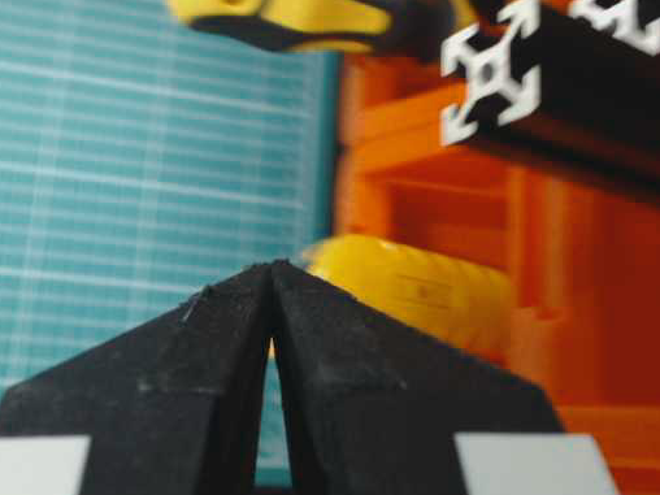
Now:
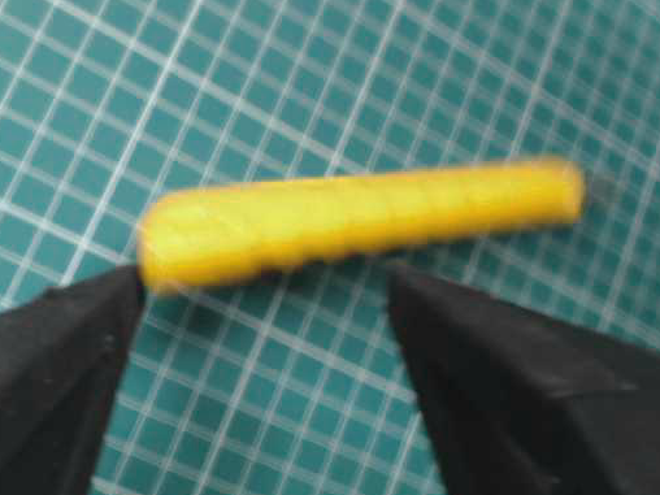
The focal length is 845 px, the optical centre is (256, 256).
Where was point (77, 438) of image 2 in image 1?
on the gripper
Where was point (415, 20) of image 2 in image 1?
out of view
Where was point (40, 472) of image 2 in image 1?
on the gripper
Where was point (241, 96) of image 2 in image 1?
out of view
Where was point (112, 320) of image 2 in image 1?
on the gripper
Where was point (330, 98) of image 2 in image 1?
out of view
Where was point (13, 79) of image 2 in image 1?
out of view
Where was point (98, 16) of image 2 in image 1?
out of view
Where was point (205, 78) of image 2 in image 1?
out of view
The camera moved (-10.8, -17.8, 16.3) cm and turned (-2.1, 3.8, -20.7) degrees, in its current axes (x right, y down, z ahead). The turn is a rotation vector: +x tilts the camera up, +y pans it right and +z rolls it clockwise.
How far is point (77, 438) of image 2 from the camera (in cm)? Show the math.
Match in image 1: it moves with the camera, so can't triangulate
Estimated depth: about 12.3 cm
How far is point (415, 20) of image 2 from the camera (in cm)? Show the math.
Match in image 1: out of view, so can't triangulate
Estimated depth: about 22.7 cm
